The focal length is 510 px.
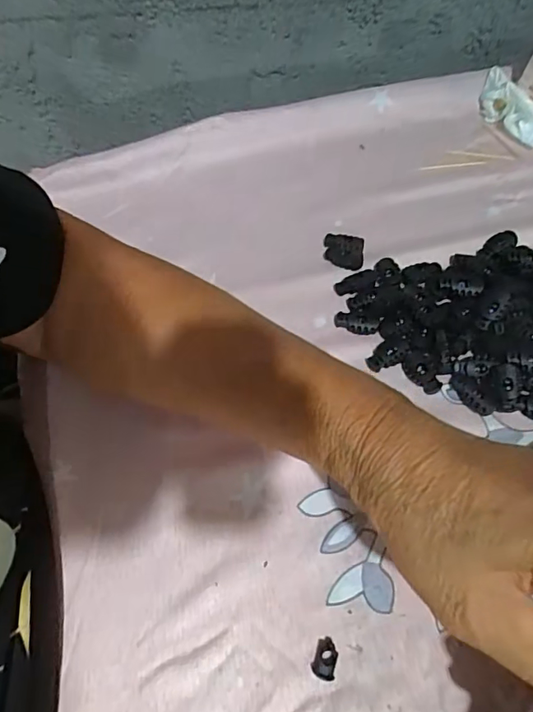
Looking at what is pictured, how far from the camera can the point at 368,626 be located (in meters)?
0.258

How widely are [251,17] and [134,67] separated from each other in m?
0.175

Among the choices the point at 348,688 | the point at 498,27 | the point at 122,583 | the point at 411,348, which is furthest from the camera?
the point at 498,27

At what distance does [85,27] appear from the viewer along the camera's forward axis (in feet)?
2.158

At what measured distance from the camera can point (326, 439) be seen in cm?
21.1

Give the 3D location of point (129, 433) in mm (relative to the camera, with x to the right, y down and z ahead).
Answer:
(-82, 46, 302)

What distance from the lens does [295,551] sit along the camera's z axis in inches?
10.88

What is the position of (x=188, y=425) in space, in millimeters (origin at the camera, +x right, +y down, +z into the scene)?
(-46, 41, 299)

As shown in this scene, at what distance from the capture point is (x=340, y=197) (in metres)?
0.408

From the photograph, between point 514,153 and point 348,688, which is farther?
point 514,153

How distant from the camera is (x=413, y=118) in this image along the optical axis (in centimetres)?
45.6

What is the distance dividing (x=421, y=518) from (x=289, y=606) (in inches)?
4.68

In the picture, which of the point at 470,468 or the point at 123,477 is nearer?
the point at 470,468

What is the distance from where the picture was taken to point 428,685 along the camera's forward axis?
244 millimetres

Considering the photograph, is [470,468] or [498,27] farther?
[498,27]

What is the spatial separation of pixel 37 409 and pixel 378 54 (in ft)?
2.310

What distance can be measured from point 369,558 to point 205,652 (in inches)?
3.79

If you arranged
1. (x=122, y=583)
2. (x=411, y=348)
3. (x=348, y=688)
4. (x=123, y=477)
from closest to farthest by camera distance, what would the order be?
(x=348, y=688), (x=122, y=583), (x=123, y=477), (x=411, y=348)

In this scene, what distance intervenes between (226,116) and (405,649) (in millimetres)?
406

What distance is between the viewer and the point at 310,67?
0.742 m

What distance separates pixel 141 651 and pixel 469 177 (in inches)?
16.22

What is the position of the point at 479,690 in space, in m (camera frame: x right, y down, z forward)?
(0.101, 0.158, 0.243)

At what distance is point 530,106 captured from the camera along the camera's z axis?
44.4 cm
